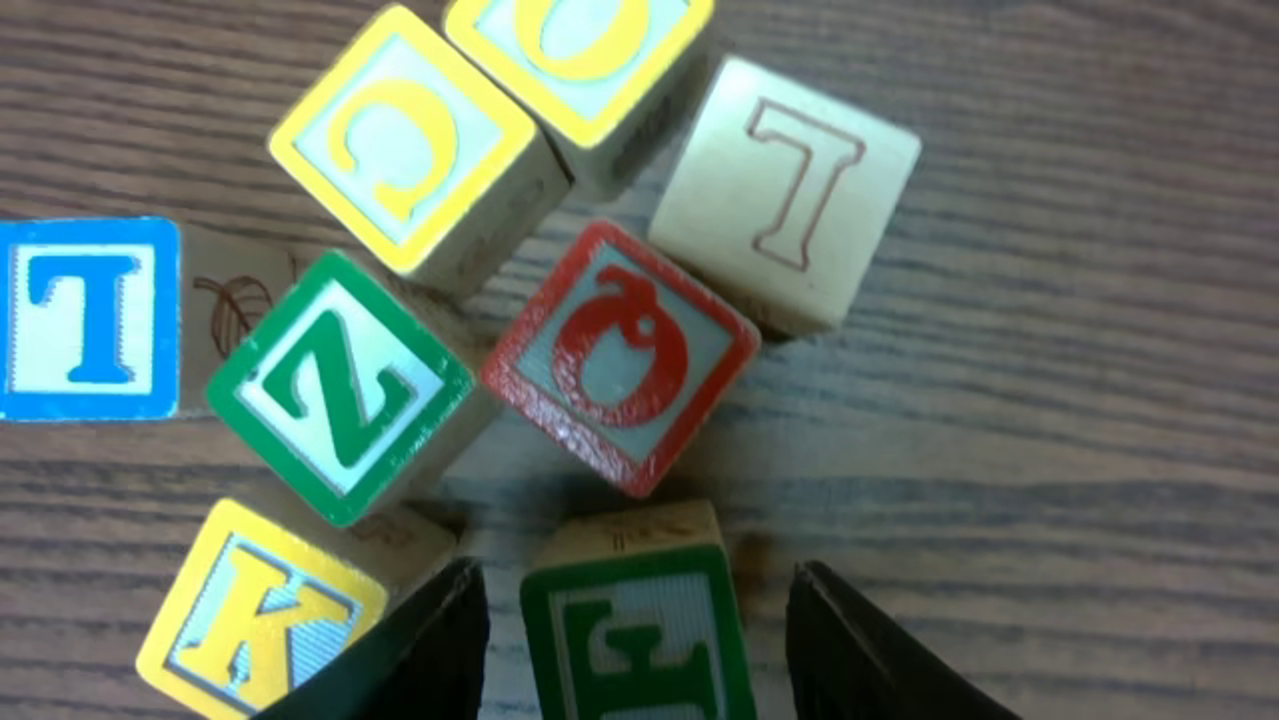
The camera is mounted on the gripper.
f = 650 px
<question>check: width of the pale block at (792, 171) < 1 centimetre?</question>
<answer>No</answer>
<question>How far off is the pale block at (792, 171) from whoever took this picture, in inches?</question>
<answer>Close to 3.5 inches.</answer>
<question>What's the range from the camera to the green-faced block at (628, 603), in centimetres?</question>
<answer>Roughly 8.9 centimetres.</answer>
